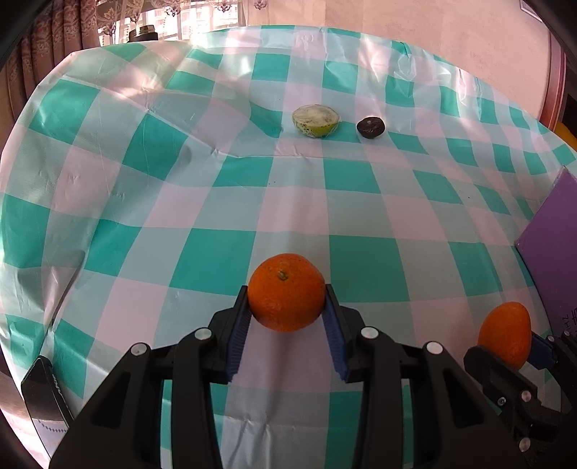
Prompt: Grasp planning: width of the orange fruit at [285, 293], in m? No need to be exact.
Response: About 0.04 metres

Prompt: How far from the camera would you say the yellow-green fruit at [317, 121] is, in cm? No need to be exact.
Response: About 26 centimetres

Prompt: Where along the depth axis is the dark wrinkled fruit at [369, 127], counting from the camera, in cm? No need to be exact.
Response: About 27 centimetres

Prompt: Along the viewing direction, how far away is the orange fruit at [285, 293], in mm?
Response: About 98 millimetres

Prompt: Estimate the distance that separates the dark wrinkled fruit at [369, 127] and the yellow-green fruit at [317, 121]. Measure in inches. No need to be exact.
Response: About 3 inches

